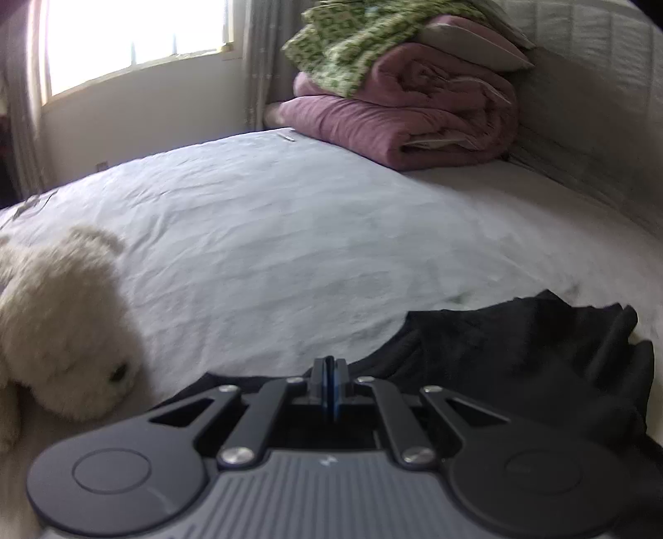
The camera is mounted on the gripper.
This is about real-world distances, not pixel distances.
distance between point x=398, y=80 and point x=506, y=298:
55 cm
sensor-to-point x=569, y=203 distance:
51 cm
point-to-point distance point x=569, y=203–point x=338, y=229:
55 cm
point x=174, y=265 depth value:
33 cm
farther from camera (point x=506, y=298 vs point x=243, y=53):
point x=243, y=53
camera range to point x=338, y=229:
39 cm
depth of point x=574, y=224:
43 cm
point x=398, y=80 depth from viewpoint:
56 cm
